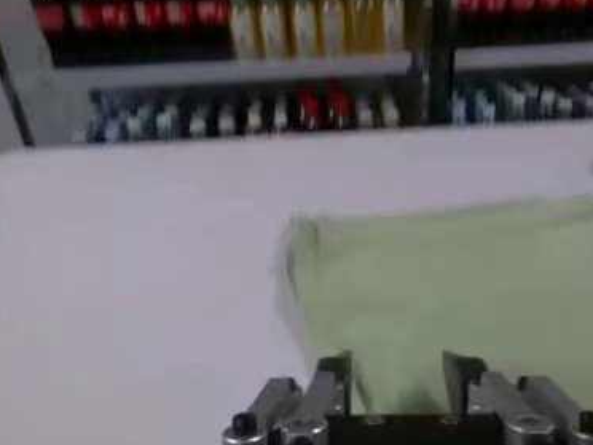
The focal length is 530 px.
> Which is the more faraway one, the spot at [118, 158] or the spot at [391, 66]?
The spot at [391, 66]
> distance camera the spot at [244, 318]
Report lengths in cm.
About 41.0 cm
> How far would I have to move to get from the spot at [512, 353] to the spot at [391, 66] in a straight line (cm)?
About 107.5 cm
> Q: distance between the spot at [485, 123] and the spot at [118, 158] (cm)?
About 102.2 cm
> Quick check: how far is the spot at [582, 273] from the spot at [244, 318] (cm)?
About 27.3 cm
